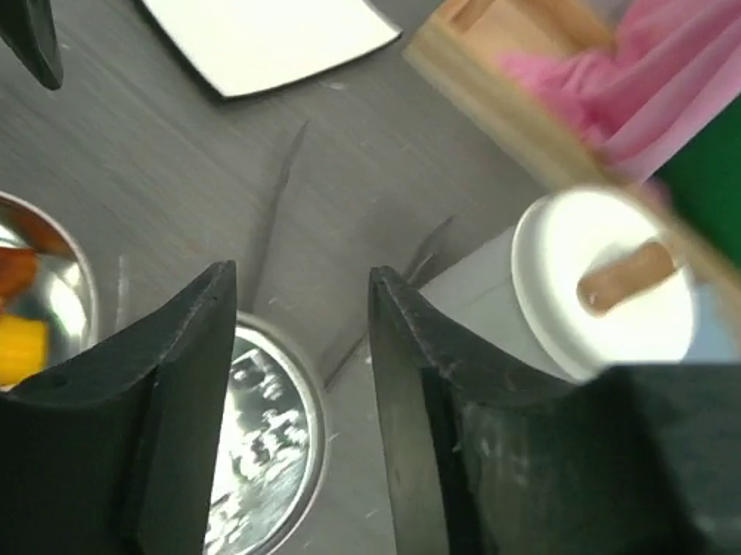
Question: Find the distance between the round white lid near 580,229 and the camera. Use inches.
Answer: It's about 12.0 inches away.

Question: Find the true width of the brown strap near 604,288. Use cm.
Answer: Roughly 1.9 centimeters.

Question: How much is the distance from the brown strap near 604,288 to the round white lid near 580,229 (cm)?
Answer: About 3.4 centimeters apart.

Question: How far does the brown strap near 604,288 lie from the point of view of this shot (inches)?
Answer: Looks like 11.2 inches.

